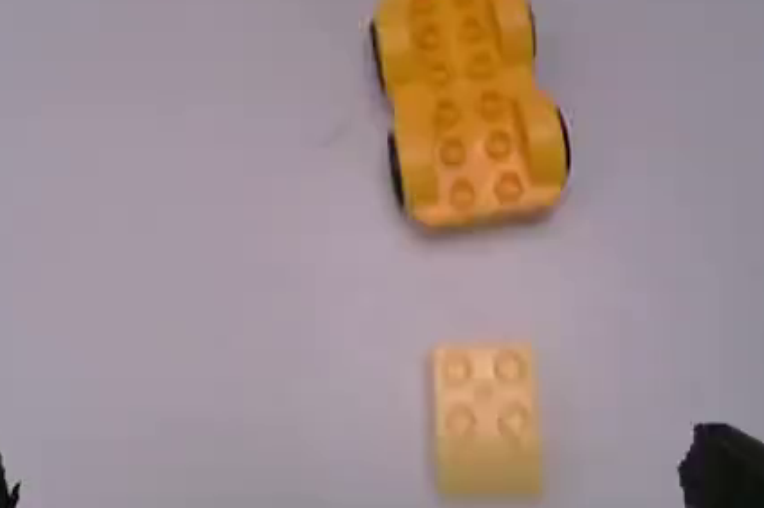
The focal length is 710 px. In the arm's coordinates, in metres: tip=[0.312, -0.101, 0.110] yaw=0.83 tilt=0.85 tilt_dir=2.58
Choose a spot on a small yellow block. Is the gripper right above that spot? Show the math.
Small yellow block: at (487, 444)
Spot straight below the gripper: (438, 480)
Gap right in the image ≈ 0.017 m
Gap up in the image ≈ 0.011 m
Image right, in the arm's axes = (cos(yaw), sin(yaw)) = (cos(0.83), sin(0.83)) = (0.675, 0.738)
Image up, in the arm's axes = (-sin(yaw), cos(yaw)) = (-0.738, 0.675)
Move = gap right × image right + gap up × image up = 0.017 × (0.675, 0.738) + 0.011 × (-0.738, 0.675) = (0.003, 0.020) m
Goal = tip + move = (0.312, -0.101) + (0.003, 0.020) = (0.315, -0.081) m
Distance to move = √(0.003² + 0.020²) = 0.02022 m
Lined up (within 0.02 m)? 0.02022 ≥ 0.02, so no
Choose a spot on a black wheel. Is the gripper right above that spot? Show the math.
Black wheel: at (395, 164)
Spot straight below the gripper: (438, 480)
Gap right in the image ≈ -0.007 m
Gap up in the image ≈ 0.103 m
Image right, in the arm's axes = (cos(yaw), sin(yaw)) = (cos(0.83), sin(0.83)) = (0.675, 0.738)
Image up, in the arm's axes = (-sin(yaw), cos(yaw)) = (-0.738, 0.675)
Move = gap right × image right + gap up × image up = -0.007 × (0.675, 0.738) + 0.103 × (-0.738, 0.675) = (-0.081, 0.064) m
Goal = tip + move = (0.312, -0.101) + (-0.081, 0.064) = (0.231, -0.037) m
Distance to move = √((-0.081)² + 0.064²) = 0.103 m
Lined up (within 0.02 m)? 0.103 ≥ 0.02, so no
